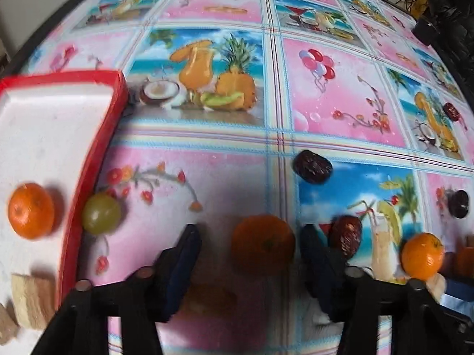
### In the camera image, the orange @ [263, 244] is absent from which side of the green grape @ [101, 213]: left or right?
left

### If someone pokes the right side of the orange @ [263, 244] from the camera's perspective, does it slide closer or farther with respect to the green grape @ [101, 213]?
closer

